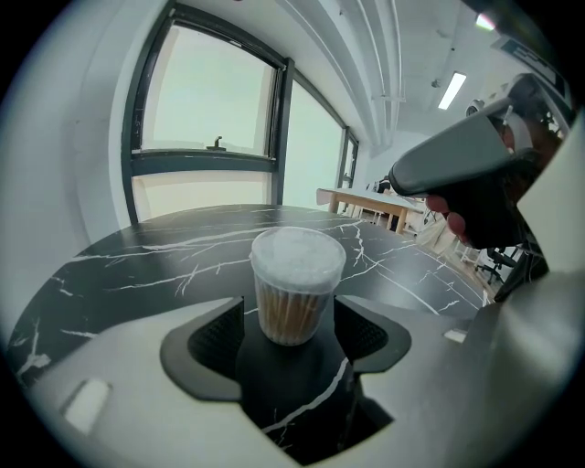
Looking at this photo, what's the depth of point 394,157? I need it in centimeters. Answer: Relative to the camera, point 394,157 sits at a depth of 284.9 cm.
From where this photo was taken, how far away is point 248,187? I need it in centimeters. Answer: Relative to the camera, point 248,187 sits at a depth of 92.5 cm.
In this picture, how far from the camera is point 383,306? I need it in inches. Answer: In this image, the depth of point 383,306 is roughly 2.9 in.
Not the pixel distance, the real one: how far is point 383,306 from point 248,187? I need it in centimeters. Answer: The Euclidean distance from point 383,306 to point 248,187 measures 98.9 cm.
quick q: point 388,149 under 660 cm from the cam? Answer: yes
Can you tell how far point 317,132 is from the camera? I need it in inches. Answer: In camera coordinates, point 317,132 has a depth of 55.0 in.
